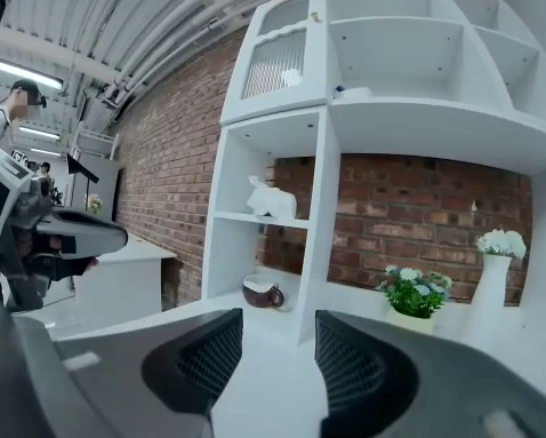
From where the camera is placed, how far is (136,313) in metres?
0.73

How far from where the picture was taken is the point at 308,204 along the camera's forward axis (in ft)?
2.08

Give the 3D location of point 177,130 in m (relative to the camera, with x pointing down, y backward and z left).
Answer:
(-0.653, -1.125, 0.707)

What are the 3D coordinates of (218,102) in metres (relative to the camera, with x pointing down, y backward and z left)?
(-0.716, -0.934, 0.337)

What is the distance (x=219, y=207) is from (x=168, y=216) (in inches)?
33.11

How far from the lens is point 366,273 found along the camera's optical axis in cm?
51.8

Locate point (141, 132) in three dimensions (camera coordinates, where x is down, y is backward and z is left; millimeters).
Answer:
(-953, -1531, 1440)

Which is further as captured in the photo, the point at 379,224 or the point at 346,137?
the point at 379,224

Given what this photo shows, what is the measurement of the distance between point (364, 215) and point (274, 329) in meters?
0.45

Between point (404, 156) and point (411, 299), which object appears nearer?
point (411, 299)

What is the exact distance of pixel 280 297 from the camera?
40.2 cm

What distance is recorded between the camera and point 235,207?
20.03 inches

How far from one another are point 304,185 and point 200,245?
63.7 centimetres

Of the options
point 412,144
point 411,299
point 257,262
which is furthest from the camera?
point 257,262

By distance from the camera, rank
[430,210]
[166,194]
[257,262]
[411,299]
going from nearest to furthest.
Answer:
[411,299], [430,210], [257,262], [166,194]

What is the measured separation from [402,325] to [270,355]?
0.967 feet

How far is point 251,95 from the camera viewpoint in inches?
16.00

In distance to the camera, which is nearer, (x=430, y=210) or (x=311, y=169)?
(x=430, y=210)

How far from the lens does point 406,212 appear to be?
47.3cm

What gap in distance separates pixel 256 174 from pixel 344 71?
1.605 feet

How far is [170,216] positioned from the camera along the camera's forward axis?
3.482ft

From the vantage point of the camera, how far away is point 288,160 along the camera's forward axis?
0.68m

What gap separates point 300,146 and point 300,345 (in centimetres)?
51.5
